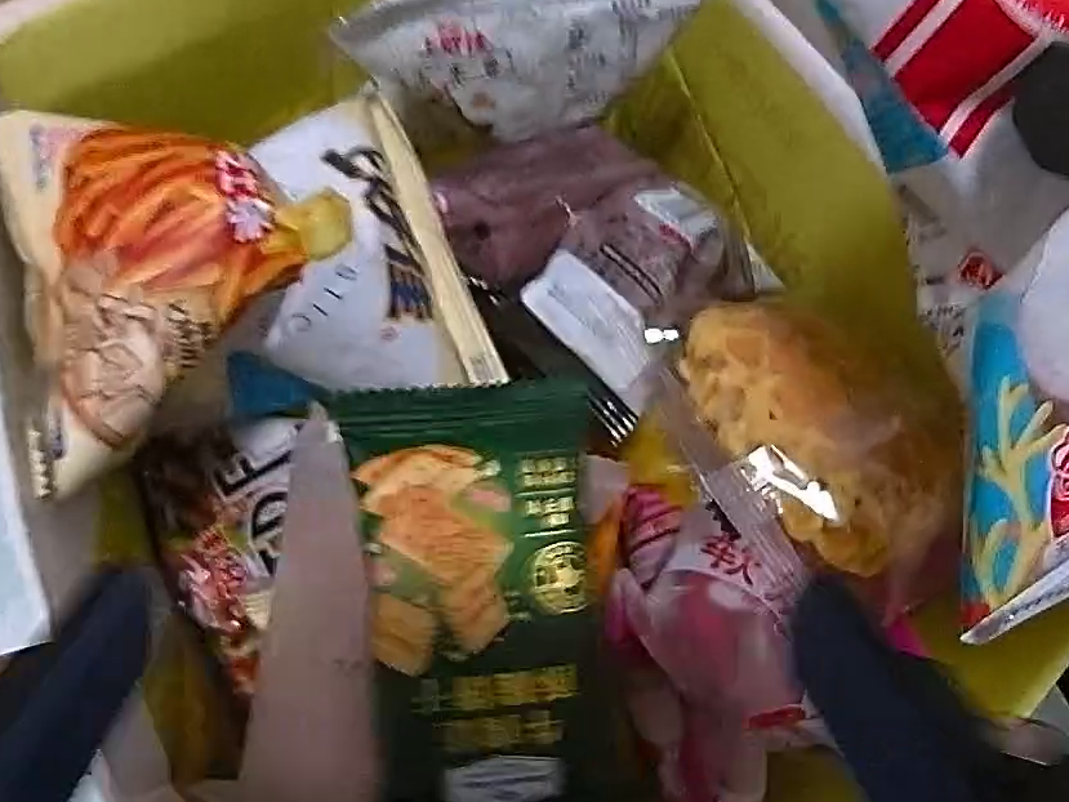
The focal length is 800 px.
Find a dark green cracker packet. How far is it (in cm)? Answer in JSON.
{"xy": [490, 694], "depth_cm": 15.1}
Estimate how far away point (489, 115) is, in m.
0.241
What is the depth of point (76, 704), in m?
0.081
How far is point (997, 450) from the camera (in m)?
0.096
